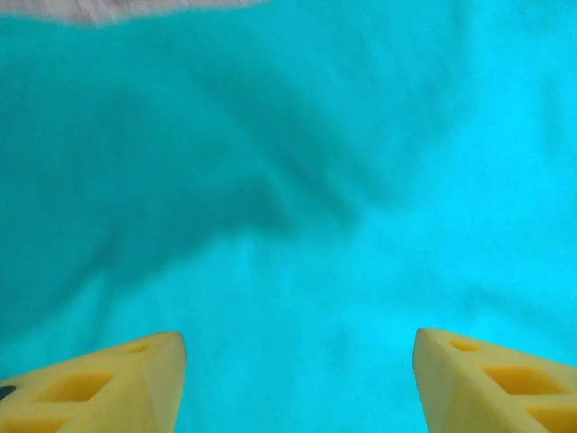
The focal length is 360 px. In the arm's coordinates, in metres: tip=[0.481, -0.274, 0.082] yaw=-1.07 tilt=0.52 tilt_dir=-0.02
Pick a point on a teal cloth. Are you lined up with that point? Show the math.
Teal cloth: at (295, 184)
Where the gripper would land: (262, 304)
Error right in the image ≈ 0.014 m
Error up in the image ≈ 0.048 m
Image right, in the arm's axes = (cos(yaw), sin(yaw)) = (cos(-1.07), sin(-1.07)) = (0.480, -0.877)
Image up, in the arm's axes = (-sin(yaw), cos(yaw)) = (0.877, 0.480)
Move = error right · image right + error up · image up = 0.014 · (0.480, -0.877) + 0.048 · (0.877, 0.480) = (0.049, 0.011) m
Target = tip + move = (0.481, -0.274) + (0.049, 0.011) = (0.530, -0.263) m
Distance to move = √(0.049² + 0.011²) = 0.050 m
Lined up (within 0.02 m)? 0.050 ≥ 0.02, so no
